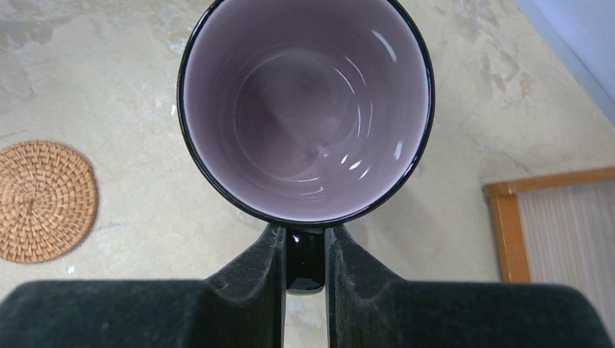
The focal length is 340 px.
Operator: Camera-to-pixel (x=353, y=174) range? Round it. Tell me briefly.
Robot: The distance from the camera to pixel (x=353, y=174) is 14 cm.
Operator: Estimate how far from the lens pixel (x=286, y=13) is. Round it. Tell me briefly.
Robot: Seen from the camera, pixel (x=286, y=13) lies at a depth of 13 cm.
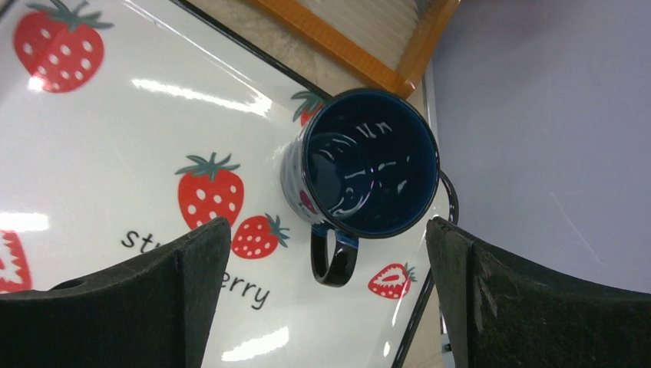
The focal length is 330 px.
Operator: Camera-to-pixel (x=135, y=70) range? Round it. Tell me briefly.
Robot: The distance from the camera to pixel (x=135, y=70) is 23 cm.
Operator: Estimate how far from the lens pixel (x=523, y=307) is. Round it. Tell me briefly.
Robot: Seen from the camera, pixel (x=523, y=307) lies at a depth of 7 cm.
